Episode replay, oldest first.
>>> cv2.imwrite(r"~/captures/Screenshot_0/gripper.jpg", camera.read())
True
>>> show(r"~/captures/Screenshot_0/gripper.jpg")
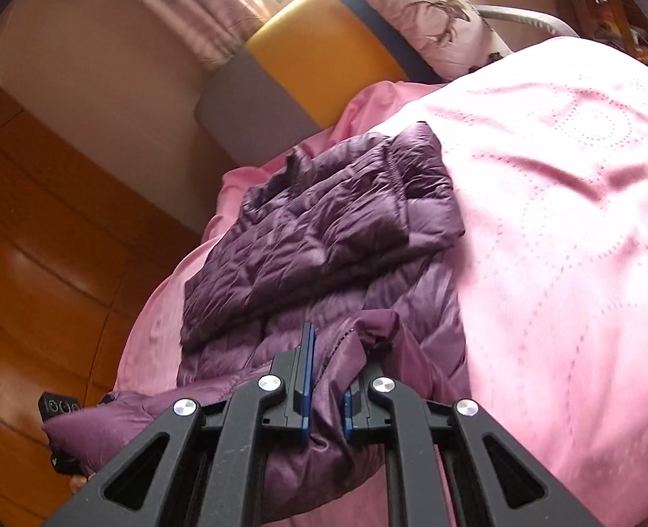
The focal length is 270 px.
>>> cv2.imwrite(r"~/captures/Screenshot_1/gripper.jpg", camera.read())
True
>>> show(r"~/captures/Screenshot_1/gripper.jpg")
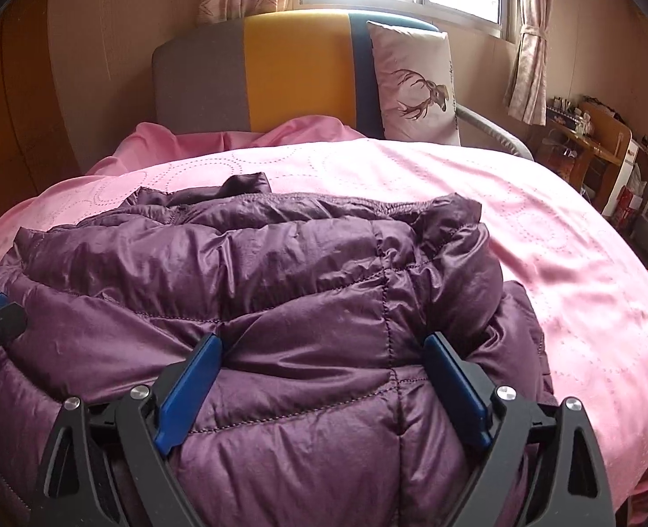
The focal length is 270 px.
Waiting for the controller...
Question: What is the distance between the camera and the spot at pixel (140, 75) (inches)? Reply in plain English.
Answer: Relative to the camera, the spot at pixel (140, 75) sits at a depth of 31.9 inches.

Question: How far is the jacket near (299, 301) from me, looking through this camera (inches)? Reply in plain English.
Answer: The distance between the camera and the jacket near (299, 301) comes out to 4.6 inches.

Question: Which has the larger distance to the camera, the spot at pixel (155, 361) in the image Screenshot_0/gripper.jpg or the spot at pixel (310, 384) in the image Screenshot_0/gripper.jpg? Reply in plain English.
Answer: Out of the spot at pixel (155, 361) in the image Screenshot_0/gripper.jpg and the spot at pixel (310, 384) in the image Screenshot_0/gripper.jpg, the one further from the camera is the spot at pixel (155, 361) in the image Screenshot_0/gripper.jpg.

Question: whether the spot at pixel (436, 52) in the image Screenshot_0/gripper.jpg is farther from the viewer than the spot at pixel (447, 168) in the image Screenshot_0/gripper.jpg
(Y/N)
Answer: Y

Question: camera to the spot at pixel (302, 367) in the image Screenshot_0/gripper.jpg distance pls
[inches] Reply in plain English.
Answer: Along the camera's viewing axis, the spot at pixel (302, 367) in the image Screenshot_0/gripper.jpg is 3.5 inches out.

